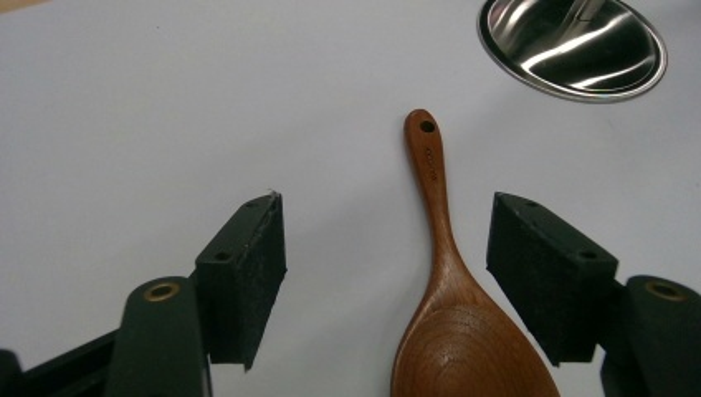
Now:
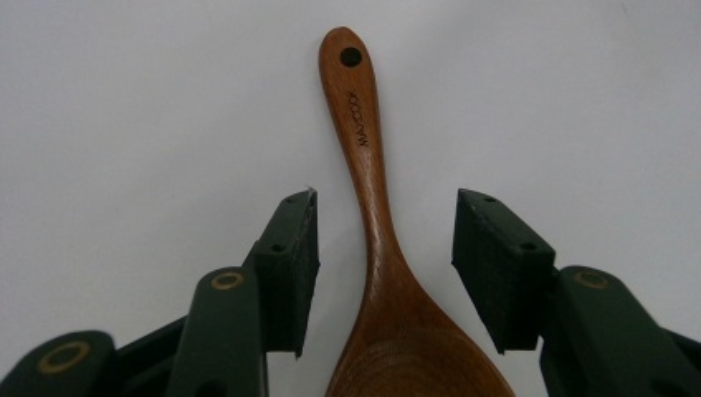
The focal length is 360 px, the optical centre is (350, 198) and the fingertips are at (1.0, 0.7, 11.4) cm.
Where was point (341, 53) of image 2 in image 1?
[421, 124]
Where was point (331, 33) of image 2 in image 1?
[414, 112]
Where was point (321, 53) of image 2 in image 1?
[407, 122]
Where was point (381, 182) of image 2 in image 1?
[445, 206]
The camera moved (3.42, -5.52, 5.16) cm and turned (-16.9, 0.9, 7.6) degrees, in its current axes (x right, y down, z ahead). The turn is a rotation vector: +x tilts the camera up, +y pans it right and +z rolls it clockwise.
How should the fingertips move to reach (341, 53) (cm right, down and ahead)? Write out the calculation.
Same point in image 1: (421, 124)
Lens distortion: small
Corrected for the turn = (421, 124) rotated by (16.9, -0.9, -7.6) degrees = (404, -7)
Disparity in x = 404 - 341 = 63 px
Pixels from centre = 404 - 350 = 54 px
Depth = (focal length · move right - pixels from centre · move ahead) / disparity = (360 · 3.42 - 54 · 5.16) / 63 = (1231.2 - 278.64) / 63 = 952.56 / 63 = 15.1 cm
Right of the camera = (x - centre x) · depth / focal length = (341 - 350) · 15.1 / 360 = -0.4 cm
Down from the camera = (y - centre y) · depth / focal length = (53 - 198) · 15.1 / 360 = -6.1 cm
Offset = (right, down, depth) - fingertips = (-0.4, -6.1, 15.1) - (1.0, 0.7, 11.4) = (-1.4, -6.8, 3.7) cm
If I closed now, would that point be between the fingertips? no
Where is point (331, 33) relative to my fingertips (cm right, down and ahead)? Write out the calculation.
Same point in image 1: (414, 112)
Lens distortion: small
Corrected for the turn = (414, 112) rotated by (16.9, -0.9, -7.6) degrees = (395, -21)
Disparity in x = 395 - 331 = 64 px
Pixels from centre = 395 - 350 = 45 px
Depth = (focal length · move right - pixels from centre · move ahead) / disparity = (360 · 3.42 - 45 · 5.16) / 64 = (1231.2 - 232.2) / 64 = 999 / 64 = 15.6 cm
Right of the camera = (x - centre x) · depth / focal length = (331 - 350) · 15.6 / 360 = -0.8 cm
Down from the camera = (y - centre y) · depth / focal length = (33 - 198) · 15.6 / 360 = -7.2 cm
Offset = (right, down, depth) - fingertips = (-0.8, -7.2, 15.6) - (1.0, 0.7, 11.4) = (-1.8, -7.9, 4.2) cm
If I closed now, would that point be between the fingertips? no
